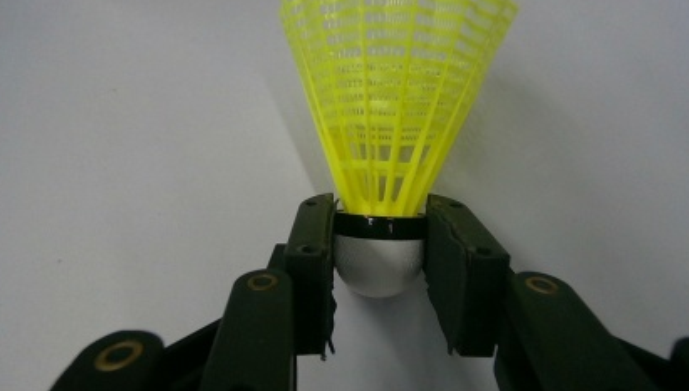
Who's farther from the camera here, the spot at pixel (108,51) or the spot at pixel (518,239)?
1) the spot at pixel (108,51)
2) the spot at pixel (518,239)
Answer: 1
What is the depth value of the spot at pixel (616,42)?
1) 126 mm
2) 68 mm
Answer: 1
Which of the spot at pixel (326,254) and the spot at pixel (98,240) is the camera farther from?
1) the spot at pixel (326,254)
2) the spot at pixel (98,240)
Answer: 2
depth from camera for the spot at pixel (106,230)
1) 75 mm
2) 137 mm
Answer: 2
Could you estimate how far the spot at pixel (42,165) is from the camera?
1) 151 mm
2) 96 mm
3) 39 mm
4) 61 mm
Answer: 1
